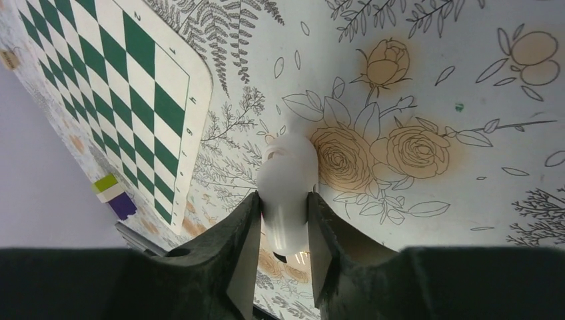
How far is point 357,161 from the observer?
147 millimetres

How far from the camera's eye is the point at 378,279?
44 millimetres

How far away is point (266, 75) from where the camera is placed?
6.09 inches

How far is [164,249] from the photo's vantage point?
56.0 cm

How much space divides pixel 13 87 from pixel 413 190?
869 mm

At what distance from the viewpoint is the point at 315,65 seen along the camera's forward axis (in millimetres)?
133

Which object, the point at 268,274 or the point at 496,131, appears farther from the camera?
the point at 268,274

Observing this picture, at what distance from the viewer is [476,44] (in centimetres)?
9.2

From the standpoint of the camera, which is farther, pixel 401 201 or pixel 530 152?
pixel 401 201

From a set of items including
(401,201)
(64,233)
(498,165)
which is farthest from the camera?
(64,233)

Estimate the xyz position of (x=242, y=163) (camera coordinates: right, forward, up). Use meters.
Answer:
(-0.032, 0.216, 0.000)

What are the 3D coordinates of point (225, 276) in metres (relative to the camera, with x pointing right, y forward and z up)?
(-0.014, 0.067, -0.026)

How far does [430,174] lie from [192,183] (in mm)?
235

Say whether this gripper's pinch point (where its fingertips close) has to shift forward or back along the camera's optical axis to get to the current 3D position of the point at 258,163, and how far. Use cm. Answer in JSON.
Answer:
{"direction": "forward", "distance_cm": 5.3}

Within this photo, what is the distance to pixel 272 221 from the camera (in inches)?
5.53

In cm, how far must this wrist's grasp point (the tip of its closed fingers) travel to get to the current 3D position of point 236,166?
8.4

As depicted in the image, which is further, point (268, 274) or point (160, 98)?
point (268, 274)

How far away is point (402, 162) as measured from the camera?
13.1cm

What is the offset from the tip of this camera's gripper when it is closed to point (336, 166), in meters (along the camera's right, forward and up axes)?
(0.029, 0.009, 0.017)

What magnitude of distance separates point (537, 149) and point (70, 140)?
28.55 inches

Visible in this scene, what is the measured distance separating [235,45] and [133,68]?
133 millimetres

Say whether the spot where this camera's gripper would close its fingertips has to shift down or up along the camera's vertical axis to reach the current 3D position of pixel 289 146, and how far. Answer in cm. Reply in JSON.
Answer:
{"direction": "up", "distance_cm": 2.7}

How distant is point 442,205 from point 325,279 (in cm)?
7.7

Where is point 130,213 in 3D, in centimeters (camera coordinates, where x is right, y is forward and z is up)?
(-27.9, 51.6, -9.1)

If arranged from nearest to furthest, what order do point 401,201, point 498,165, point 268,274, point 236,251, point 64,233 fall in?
point 236,251 → point 498,165 → point 401,201 → point 268,274 → point 64,233

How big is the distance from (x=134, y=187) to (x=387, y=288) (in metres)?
0.47

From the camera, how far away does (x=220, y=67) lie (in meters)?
0.17
